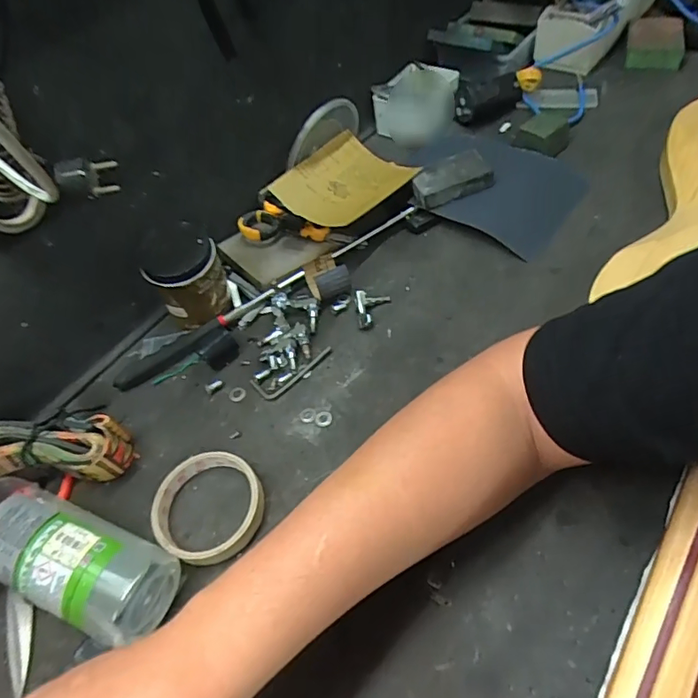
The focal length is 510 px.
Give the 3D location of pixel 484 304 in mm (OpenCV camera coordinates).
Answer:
(134, -44, 509)

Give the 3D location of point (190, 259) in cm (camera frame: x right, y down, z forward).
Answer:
(-14.5, -8.1, 46.9)

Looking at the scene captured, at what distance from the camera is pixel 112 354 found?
1.731ft

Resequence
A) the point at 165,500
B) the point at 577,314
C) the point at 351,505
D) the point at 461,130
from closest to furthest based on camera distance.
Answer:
the point at 351,505 < the point at 577,314 < the point at 165,500 < the point at 461,130

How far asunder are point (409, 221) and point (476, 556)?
0.356 m

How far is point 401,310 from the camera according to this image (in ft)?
1.689

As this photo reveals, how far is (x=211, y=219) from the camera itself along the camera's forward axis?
1.817 ft

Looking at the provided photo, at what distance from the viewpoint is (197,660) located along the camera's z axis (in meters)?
0.258

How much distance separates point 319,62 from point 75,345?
1.344 feet

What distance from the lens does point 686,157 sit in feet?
1.722

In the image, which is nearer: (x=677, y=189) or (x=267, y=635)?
(x=267, y=635)

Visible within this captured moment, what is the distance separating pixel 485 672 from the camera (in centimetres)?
32.9

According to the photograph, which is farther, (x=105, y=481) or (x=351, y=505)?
(x=105, y=481)

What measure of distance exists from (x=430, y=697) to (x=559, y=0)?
82.5 cm

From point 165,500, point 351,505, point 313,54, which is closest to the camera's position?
point 351,505

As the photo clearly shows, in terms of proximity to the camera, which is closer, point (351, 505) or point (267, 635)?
point (267, 635)

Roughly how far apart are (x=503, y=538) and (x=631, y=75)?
63.8 centimetres

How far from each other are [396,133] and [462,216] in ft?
0.730

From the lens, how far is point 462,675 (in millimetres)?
330

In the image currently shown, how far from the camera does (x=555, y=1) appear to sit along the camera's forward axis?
0.696 metres

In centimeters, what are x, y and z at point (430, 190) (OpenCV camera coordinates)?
(8.8, -17.0, 55.5)

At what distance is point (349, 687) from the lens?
0.337m

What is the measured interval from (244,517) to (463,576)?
174 mm
